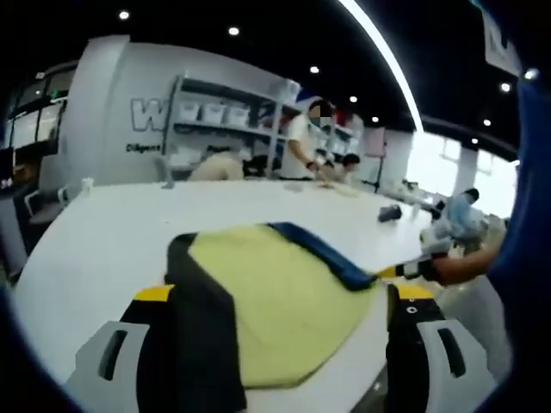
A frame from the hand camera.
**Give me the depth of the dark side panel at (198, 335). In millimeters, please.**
I'd say 181 mm.

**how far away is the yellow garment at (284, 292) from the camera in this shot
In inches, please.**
12.0 in from the camera.

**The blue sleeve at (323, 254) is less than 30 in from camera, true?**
yes

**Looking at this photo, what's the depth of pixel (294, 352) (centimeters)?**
I'd say 18.7 cm.

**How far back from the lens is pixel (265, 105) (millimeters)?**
About 2918 mm from the camera.

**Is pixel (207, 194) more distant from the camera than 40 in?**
no

